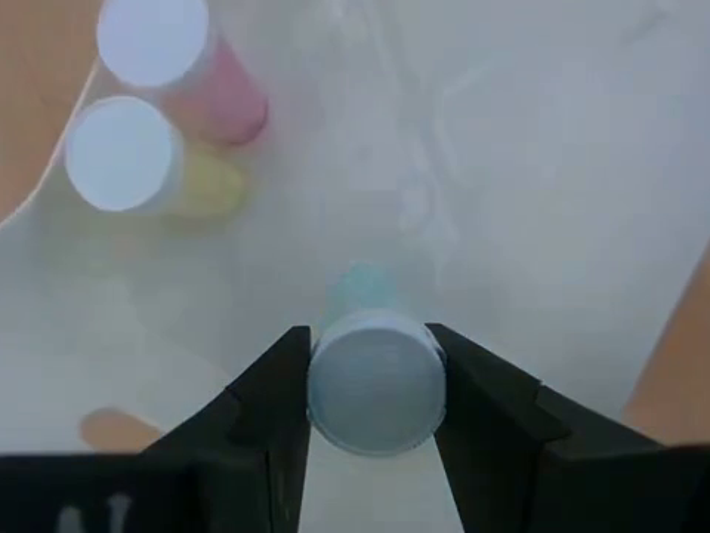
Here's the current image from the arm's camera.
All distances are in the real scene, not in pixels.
Give me the direct distance from the point at [690, 92] to the point at [577, 197]. -> around 0.050m
How far from the point at [647, 379] is the point at [272, 302]? -> around 0.132m
distance the point at [444, 114] and the point at [583, 28] -> around 0.052m
Work out how far the point at [690, 92] is from the camera's viewpoint. -> around 0.164m
